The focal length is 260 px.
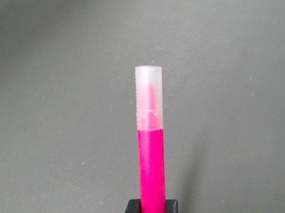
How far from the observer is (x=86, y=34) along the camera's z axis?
42.2 centimetres

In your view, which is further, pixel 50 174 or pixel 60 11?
pixel 60 11

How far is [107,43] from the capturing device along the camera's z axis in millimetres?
414

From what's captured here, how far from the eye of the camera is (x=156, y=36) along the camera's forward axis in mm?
425

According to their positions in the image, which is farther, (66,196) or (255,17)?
(255,17)

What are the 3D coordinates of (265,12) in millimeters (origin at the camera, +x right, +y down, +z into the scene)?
(226, -173, 467)

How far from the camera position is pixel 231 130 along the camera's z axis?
0.34 m

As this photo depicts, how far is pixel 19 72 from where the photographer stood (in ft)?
1.25

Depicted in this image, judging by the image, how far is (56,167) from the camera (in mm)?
312

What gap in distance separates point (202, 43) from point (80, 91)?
0.683ft

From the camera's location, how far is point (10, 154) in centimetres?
31.9

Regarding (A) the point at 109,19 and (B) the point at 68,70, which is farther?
(A) the point at 109,19

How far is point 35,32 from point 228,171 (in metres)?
0.35

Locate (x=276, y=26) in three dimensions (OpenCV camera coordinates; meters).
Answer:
(0.239, -0.145, 0.451)

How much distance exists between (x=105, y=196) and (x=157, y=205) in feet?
0.55

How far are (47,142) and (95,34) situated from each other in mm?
188

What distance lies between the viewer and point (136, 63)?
39.6 cm
